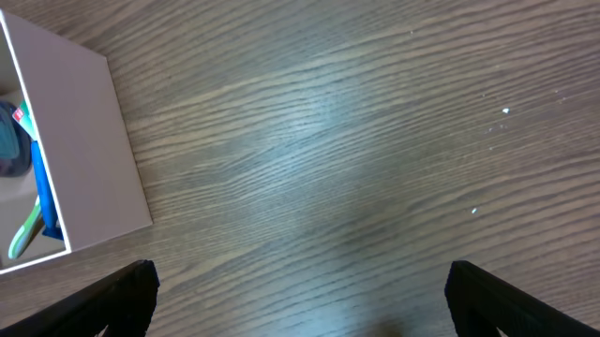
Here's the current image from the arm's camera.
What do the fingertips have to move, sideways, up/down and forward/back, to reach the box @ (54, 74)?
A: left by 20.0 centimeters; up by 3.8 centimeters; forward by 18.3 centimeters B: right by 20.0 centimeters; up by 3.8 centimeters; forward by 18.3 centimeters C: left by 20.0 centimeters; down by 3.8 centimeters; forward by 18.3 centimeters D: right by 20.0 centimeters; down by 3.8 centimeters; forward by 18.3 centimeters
A
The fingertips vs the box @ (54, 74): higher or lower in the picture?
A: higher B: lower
B
